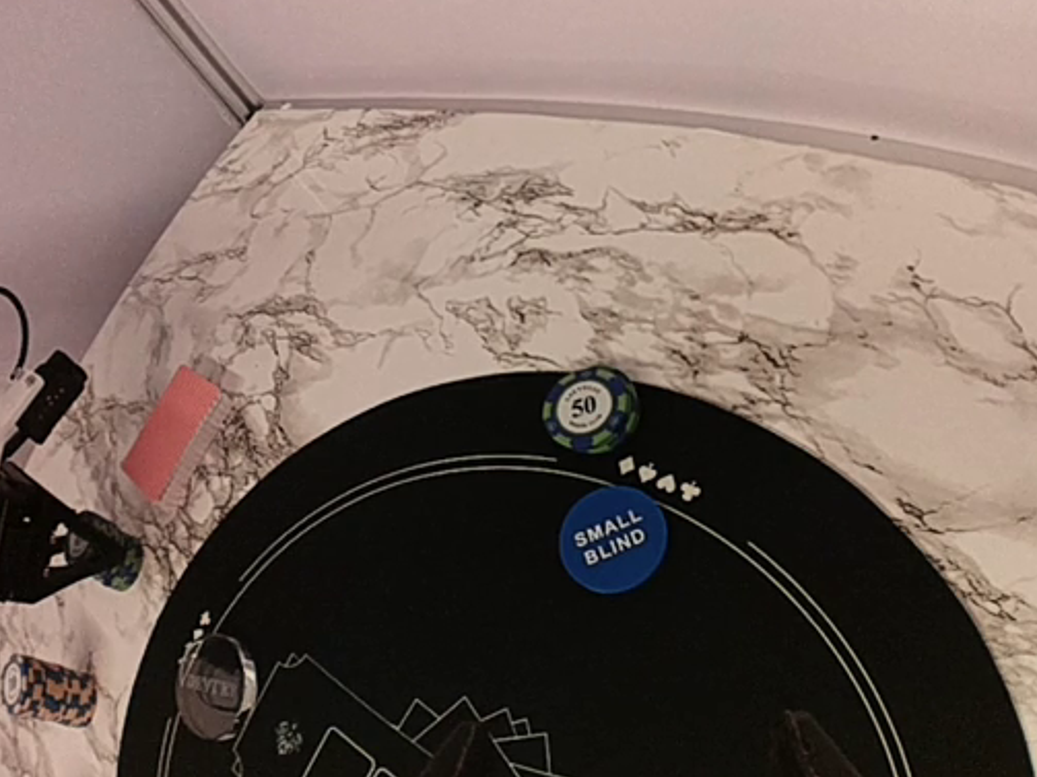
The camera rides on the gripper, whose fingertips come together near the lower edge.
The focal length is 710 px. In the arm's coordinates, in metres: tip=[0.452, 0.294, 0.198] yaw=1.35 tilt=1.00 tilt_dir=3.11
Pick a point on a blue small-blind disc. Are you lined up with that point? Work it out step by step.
Blue small-blind disc: pixel (613, 532)
Where the gripper would land, going straight down: (764, 757)
Offset right in the picture ≈ -0.058 m
Offset up in the picture ≈ 0.100 m
Picture right, in the arm's axes = (cos(yaw), sin(yaw)) = (cos(1.35), sin(1.35)) = (0.219, 0.976)
Picture up, in the arm's axes = (-sin(yaw), cos(yaw)) = (-0.976, 0.219)
Move = offset right * picture right + offset up * picture up = -0.058 * (0.219, 0.976) + 0.100 * (-0.976, 0.219) = (-0.110, -0.035) m
Target = tip + move = (0.452, 0.294) + (-0.110, -0.035) = (0.342, 0.259) m
Length of the move = sqrt((-0.110)^2 + (-0.035)^2) = 0.115 m
Lined up (within 0.02 m)? 0.115 >= 0.02, so no
